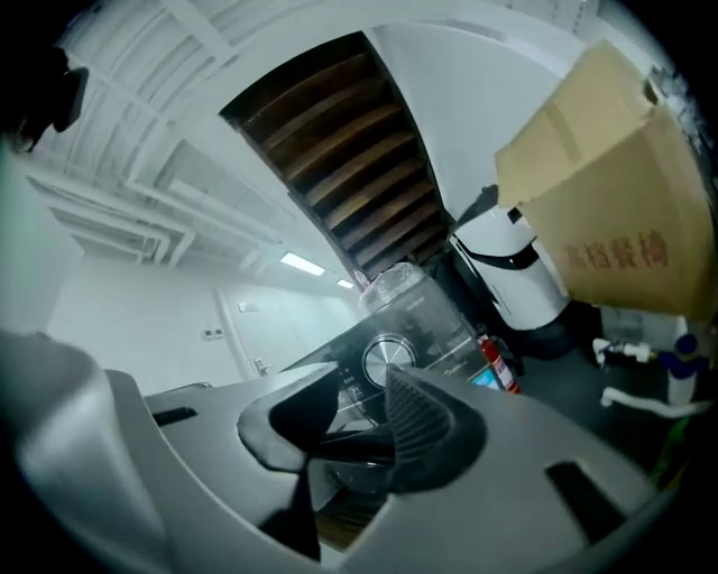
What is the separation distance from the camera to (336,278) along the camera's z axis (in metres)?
4.501

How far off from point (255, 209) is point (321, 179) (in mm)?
903

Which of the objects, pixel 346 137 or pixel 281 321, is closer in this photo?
pixel 346 137

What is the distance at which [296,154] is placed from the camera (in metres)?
1.127

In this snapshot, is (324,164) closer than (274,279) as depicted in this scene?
Yes

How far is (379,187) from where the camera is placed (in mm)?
1451

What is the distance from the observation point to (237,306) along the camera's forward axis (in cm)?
169.6

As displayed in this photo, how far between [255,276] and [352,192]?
1848 millimetres

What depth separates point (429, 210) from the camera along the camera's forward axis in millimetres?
1772

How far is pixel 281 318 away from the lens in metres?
2.270

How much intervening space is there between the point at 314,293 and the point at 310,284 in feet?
0.821

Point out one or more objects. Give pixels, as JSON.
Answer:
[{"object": "dial", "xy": [386, 360]}]

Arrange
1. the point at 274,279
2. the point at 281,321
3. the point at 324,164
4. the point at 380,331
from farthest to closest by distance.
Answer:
the point at 274,279, the point at 281,321, the point at 324,164, the point at 380,331

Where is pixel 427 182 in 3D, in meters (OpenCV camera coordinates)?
(0.716, -1.078, 1.574)

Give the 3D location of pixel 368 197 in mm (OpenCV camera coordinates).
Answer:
(76, -792, 1464)

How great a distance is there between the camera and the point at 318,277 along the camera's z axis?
404.6 cm

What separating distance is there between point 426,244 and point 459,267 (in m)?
0.893

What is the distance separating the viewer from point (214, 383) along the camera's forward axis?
3.264ft
